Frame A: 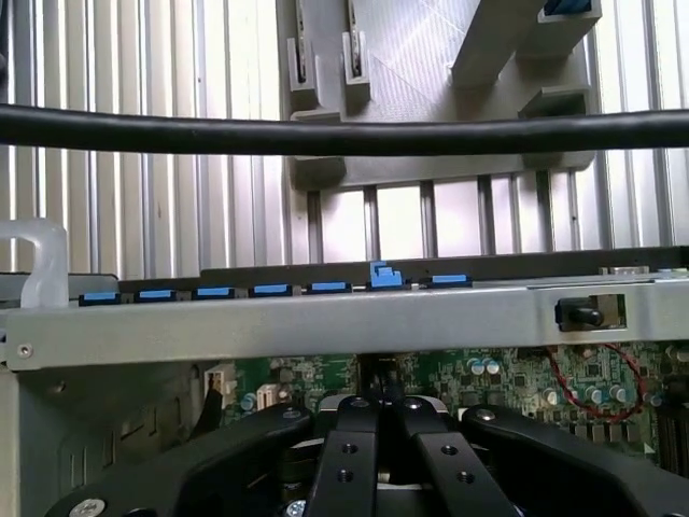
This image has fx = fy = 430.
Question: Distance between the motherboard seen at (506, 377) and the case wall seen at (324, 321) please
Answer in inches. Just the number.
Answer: 7.4

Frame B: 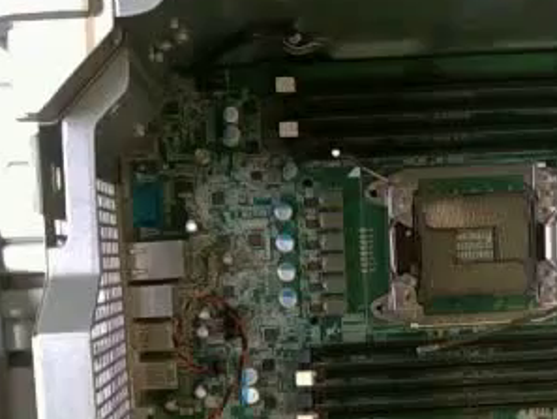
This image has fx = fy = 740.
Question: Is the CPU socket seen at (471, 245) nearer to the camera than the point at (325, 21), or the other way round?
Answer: point at (325, 21)

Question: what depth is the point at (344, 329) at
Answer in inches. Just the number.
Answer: 13.9

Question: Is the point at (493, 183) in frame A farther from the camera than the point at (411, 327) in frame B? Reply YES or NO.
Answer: NO.

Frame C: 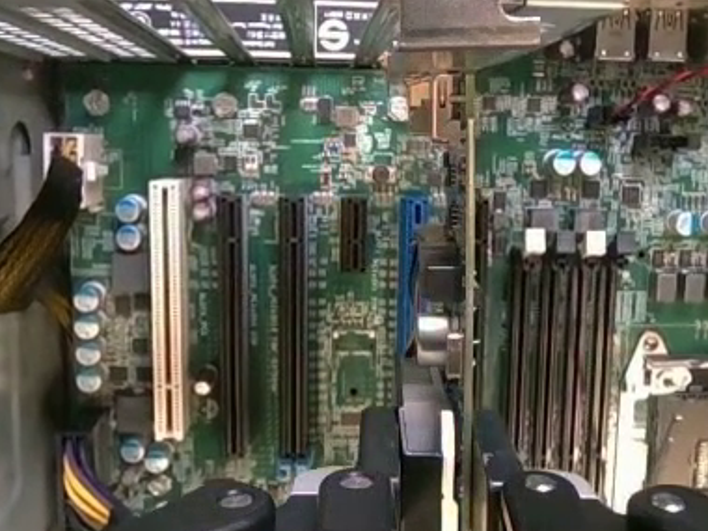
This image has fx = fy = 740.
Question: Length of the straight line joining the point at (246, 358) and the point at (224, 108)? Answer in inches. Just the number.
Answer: 3.3

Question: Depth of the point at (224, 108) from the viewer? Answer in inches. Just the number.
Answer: 9.6

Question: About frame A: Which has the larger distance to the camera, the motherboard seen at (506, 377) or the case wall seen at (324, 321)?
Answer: motherboard

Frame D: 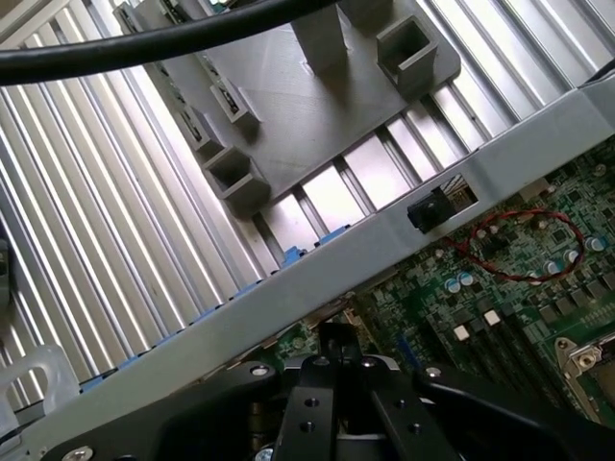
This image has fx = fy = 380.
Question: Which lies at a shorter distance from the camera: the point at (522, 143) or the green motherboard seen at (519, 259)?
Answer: point at (522, 143)

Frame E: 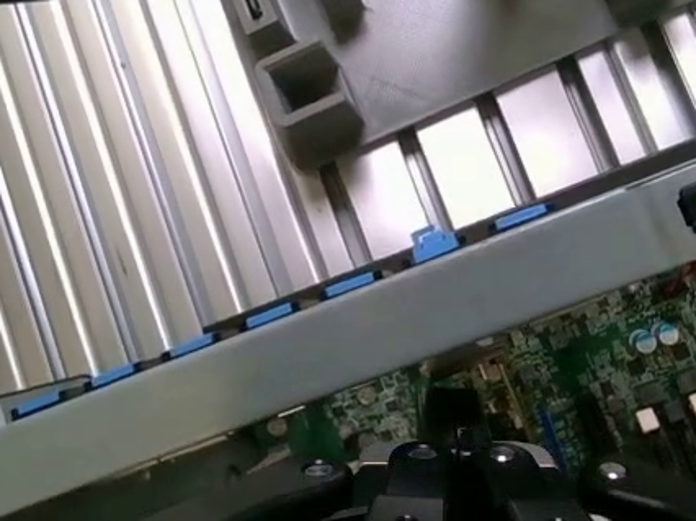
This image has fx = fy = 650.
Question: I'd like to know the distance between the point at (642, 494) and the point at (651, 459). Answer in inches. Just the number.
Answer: 6.8

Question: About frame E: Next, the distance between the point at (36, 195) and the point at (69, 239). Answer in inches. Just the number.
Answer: 1.2

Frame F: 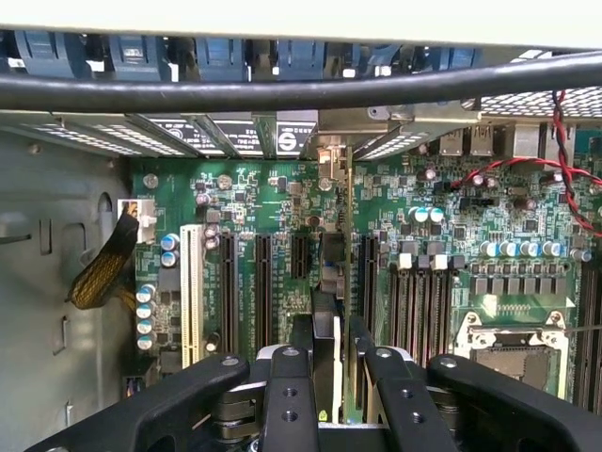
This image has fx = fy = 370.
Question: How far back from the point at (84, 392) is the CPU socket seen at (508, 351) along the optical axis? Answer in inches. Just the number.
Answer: 2.2

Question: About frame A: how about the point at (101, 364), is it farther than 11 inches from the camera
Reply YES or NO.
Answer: NO.

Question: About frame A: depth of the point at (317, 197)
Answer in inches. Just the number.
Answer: 11.8

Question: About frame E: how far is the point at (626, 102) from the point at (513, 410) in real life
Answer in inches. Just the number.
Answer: 5.7

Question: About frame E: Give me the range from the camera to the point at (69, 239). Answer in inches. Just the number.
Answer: 13.0

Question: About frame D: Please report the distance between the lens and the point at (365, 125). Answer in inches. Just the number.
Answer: 11.3

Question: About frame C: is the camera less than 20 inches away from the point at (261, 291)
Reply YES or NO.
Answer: YES.

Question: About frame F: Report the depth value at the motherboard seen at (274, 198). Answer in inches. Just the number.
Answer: 8.6

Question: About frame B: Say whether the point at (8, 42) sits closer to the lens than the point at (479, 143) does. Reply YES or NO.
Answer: YES.

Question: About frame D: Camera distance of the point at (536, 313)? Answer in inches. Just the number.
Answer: 9.5

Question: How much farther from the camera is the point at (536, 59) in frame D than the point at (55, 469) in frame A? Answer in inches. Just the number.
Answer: 4.9

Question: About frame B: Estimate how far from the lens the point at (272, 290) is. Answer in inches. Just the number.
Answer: 14.0

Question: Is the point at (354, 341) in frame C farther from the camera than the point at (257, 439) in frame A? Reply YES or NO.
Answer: YES.

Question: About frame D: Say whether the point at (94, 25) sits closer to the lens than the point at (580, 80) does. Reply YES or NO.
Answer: NO.

